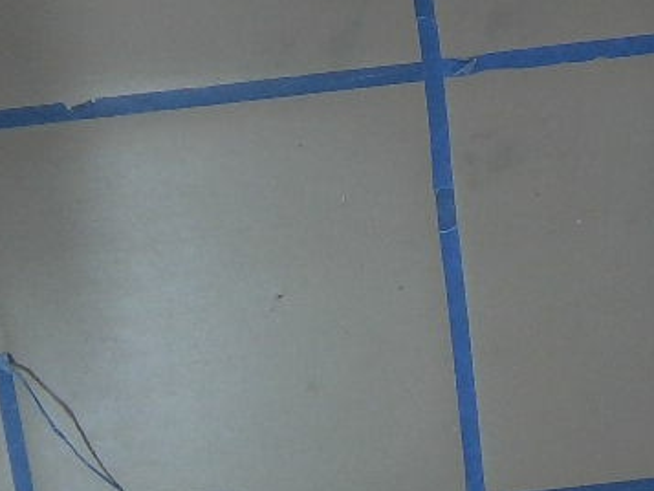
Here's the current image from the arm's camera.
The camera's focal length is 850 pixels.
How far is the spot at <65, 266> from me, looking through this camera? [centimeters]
47.3 cm
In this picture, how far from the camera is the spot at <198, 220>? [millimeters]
461 mm
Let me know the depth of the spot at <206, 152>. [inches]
17.9 in
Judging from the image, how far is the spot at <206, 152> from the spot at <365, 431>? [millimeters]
174 mm
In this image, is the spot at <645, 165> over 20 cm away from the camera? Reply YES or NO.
YES
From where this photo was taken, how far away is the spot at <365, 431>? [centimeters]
47.2 cm
